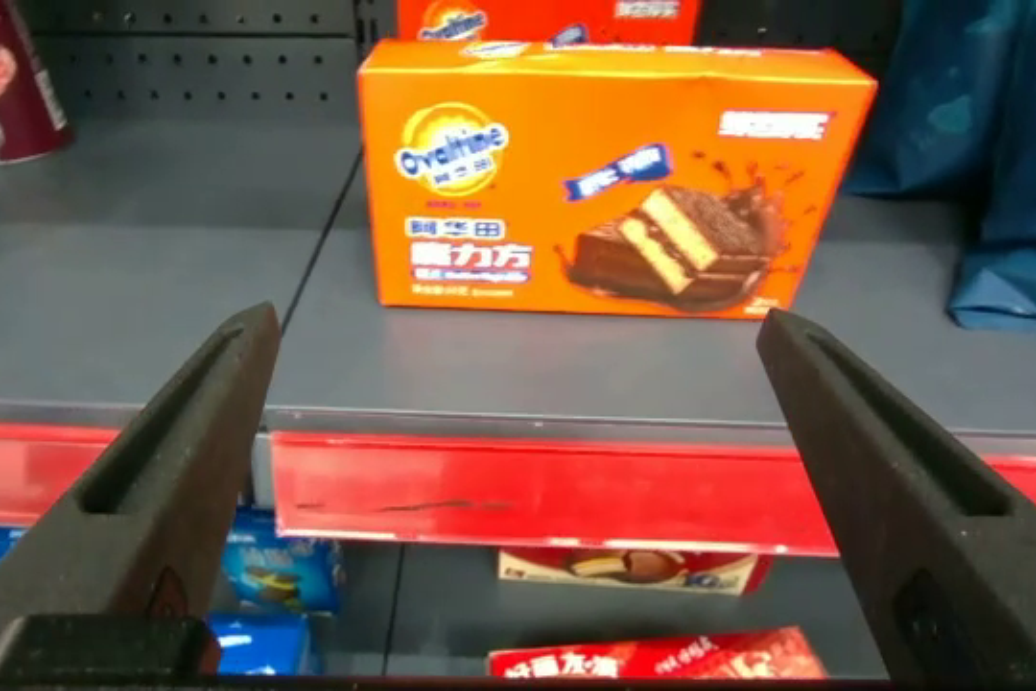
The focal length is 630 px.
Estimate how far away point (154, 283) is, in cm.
29.8
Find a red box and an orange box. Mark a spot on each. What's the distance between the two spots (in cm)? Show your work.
Red box: pixel (770, 653), depth ≈ 47.1 cm
Orange box: pixel (603, 179), depth ≈ 24.3 cm
Offset across the image ≈ 34.6 cm
Depth offset = 47.1 - 24.3 = 22.8 cm
Distance = sqrt(offset across the image^2 + depth offset^2) = sqrt(34.6^2 + 22.8^2) = 41.4 cm
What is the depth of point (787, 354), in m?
0.113
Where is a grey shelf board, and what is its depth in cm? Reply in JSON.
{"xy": [394, 371], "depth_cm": 25.0}
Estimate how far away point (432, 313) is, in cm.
28.0
